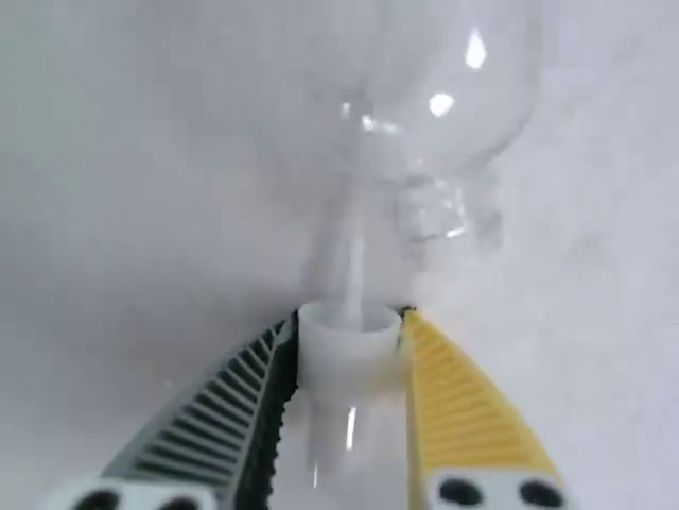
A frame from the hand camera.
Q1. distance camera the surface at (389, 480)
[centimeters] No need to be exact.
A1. Around 13 cm.

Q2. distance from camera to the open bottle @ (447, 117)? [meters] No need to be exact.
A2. Around 0.10 m.

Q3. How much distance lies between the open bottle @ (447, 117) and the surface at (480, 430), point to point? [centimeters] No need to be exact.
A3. Around 6 cm.

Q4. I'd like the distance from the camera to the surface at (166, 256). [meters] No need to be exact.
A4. Around 0.11 m.

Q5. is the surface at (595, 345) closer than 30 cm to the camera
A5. Yes.

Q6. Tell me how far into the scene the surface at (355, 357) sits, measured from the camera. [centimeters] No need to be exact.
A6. Around 11 cm.

